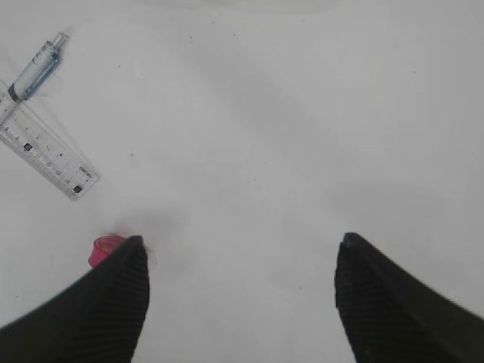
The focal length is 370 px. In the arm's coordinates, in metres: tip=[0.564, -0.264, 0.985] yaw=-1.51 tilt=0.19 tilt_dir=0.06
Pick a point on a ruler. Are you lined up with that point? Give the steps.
Ruler: at (34, 143)
Spot straight below the gripper: (234, 143)
Gap right in the image: about -0.162 m
Gap up in the image: about 0.001 m
Image right, in the arm's axes = (cos(yaw), sin(yaw)) = (cos(-1.51), sin(-1.51)) = (0.061, -0.998)
Image up, in the arm's axes = (-sin(yaw), cos(yaw)) = (0.998, 0.061)
Move = gap right * image right + gap up * image up = -0.162 * (0.061, -0.998) + 0.001 * (0.998, 0.061) = (-0.009, 0.162) m
New position = tip + move = (0.564, -0.264) + (-0.009, 0.162) = (0.555, -0.102) m
Distance to move = sqrt((-0.009)^2 + 0.162^2) = 0.162 m
Lined up (within 0.02 m)? 0.162 >= 0.02, so no
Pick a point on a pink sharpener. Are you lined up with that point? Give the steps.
Pink sharpener: at (104, 245)
Spot straight below the gripper: (234, 143)
Gap right in the image: about -0.104 m
Gap up in the image: about -0.077 m
Image right, in the arm's axes = (cos(yaw), sin(yaw)) = (cos(-1.51), sin(-1.51)) = (0.061, -0.998)
Image up, in the arm's axes = (-sin(yaw), cos(yaw)) = (0.998, 0.061)
Move = gap right * image right + gap up * image up = -0.104 * (0.061, -0.998) + (-0.077) * (0.998, 0.061) = (-0.083, 0.099) m
New position = tip + move = (0.564, -0.264) + (-0.083, 0.099) = (0.481, -0.165) m
Distance to move = sqrt((-0.083)^2 + 0.099^2) = 0.129 m
Lined up (within 0.02 m)? 0.129 >= 0.02, so no
